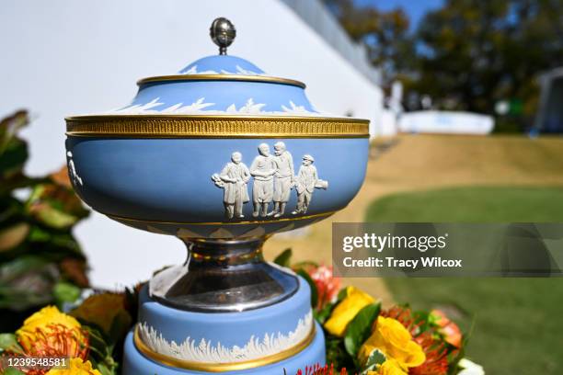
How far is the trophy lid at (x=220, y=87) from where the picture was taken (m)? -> 0.642 meters or so.
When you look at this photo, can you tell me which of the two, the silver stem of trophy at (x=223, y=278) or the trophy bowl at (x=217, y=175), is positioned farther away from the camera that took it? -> It would be the silver stem of trophy.
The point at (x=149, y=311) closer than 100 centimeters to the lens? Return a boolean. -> True
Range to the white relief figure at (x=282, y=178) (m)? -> Maybe 0.599 meters.
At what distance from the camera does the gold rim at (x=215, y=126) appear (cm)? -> The gold rim at (x=215, y=126) sits about 57.5 centimeters away.
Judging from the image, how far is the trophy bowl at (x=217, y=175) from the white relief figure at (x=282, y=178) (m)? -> About 0.065 meters, straight-line.
